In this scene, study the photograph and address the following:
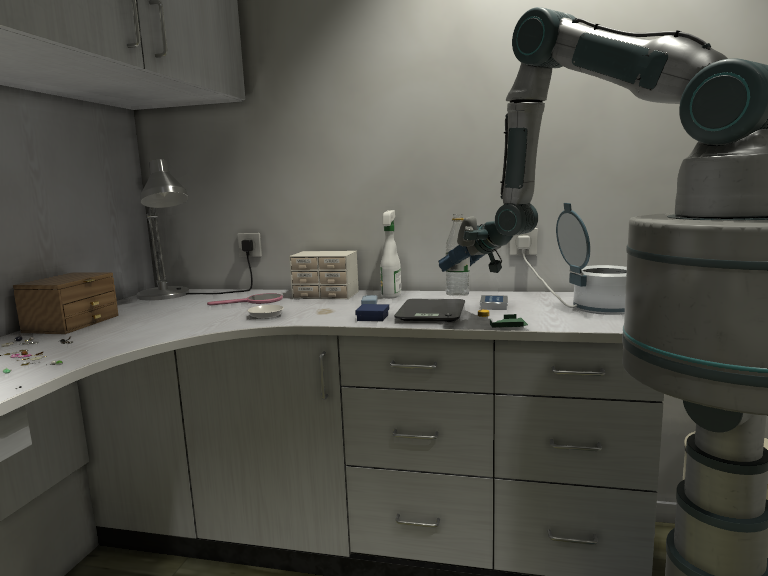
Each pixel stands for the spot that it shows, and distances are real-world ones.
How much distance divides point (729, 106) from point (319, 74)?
123.7cm

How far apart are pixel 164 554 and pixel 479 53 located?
71.55 inches

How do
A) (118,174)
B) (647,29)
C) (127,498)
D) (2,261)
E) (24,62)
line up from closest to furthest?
(24,62), (2,261), (647,29), (127,498), (118,174)

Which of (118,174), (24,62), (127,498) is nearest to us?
(24,62)

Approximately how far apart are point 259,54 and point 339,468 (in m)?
1.317

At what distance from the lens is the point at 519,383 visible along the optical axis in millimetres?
1305

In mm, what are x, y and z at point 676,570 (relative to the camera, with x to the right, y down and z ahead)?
(517, 499, 938)

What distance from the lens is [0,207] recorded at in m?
1.377

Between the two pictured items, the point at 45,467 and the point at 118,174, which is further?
the point at 118,174

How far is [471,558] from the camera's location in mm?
1428

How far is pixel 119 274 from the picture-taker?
1.803 meters

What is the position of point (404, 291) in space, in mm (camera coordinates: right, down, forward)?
(68, 12, 1763)

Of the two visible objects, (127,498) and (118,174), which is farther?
(118,174)

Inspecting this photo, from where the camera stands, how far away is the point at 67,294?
1.382 metres

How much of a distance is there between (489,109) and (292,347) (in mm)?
918

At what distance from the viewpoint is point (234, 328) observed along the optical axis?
4.504ft

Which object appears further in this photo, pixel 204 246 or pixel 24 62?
pixel 204 246

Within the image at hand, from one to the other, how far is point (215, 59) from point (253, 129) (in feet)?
0.878

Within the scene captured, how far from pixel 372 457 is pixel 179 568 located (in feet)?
2.360

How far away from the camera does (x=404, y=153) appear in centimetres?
168.8

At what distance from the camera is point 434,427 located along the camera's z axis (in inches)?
54.24

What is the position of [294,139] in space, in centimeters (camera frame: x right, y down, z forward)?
(-29.6, -49.2, 175.9)

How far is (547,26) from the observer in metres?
1.025
